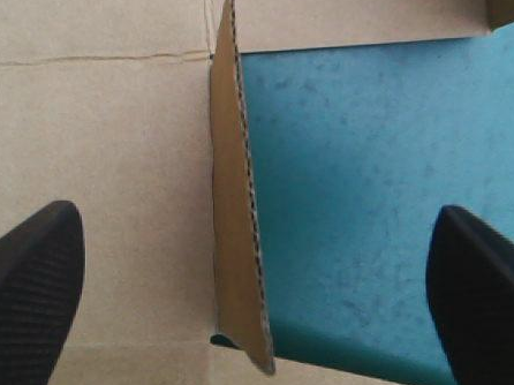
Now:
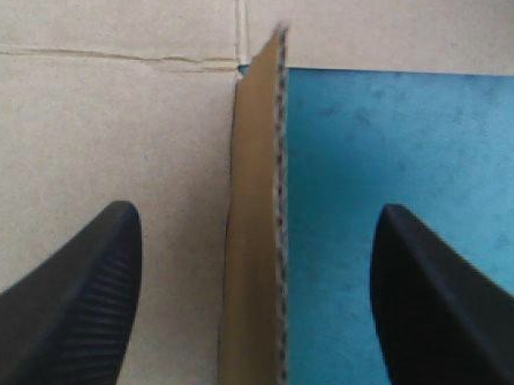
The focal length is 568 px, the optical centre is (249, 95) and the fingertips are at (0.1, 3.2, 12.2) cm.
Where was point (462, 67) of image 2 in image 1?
[377, 38]
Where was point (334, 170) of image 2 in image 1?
[293, 129]
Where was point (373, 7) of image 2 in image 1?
[306, 1]
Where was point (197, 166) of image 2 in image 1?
[185, 134]
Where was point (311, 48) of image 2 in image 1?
[264, 36]
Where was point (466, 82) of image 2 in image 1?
[383, 51]
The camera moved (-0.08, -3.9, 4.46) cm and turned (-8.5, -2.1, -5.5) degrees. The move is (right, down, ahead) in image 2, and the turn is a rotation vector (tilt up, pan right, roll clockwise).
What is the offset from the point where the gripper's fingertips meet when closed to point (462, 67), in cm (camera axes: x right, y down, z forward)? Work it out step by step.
Same point in image 1: (377, 38)
Lens distortion: small
With the camera's turn undone = (377, 38) rotated by (8.5, 2.1, 5.5) degrees = (412, -36)
Shift in y = -36 - 67 = -103 px
Pixels from centre = -36 - 95 = -131 px
Depth = (focal length * move down - pixels from centre * move ahead) / shift = (568 * (-3.9) - (-131) * 4.46) / (-103) = (-2215.2 - (-584.26)) / (-103) = -1630.94 / (-103) = 15.8 cm
Right of the camera = (x - centre x) * depth / focal length = (462 - 249) * 15.8 / 568 = 5.9 cm
Down from the camera = (y - centre y) * depth / focal length = (67 - 95) * 15.8 / 568 = -0.8 cm
Offset = (right, down, depth) - fingertips = (5.9, -0.8, 15.8) - (0.1, 3.2, 12.2) = (5.8, -4.0, 3.6) cm
Between the fingers? no
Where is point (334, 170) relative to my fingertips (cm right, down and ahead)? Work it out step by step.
Same point in image 1: (293, 129)
Lens distortion: small
With the camera's turn undone = (293, 129) rotated by (8.5, 2.1, 5.5) degrees = (315, 50)
Shift in y = 50 - 170 = -120 px
Pixels from centre = 50 - 95 = -45 px
Depth = (focal length * move down - pixels from centre * move ahead) / shift = (568 * (-3.9) - (-45) * 4.46) / (-120) = (-2215.2 - (-200.7)) / (-120) = -2014.5 / (-120) = 16.8 cm
Right of the camera = (x - centre x) * depth / focal length = (334 - 249) * 16.8 / 568 = 2.5 cm
Down from the camera = (y - centre y) * depth / focal length = (170 - 95) * 16.8 / 568 = 2.2 cm
Offset = (right, down, depth) - fingertips = (2.5, 2.2, 16.8) - (0.1, 3.2, 12.2) = (2.4, -1.0, 4.6) cm
Between the fingers? no
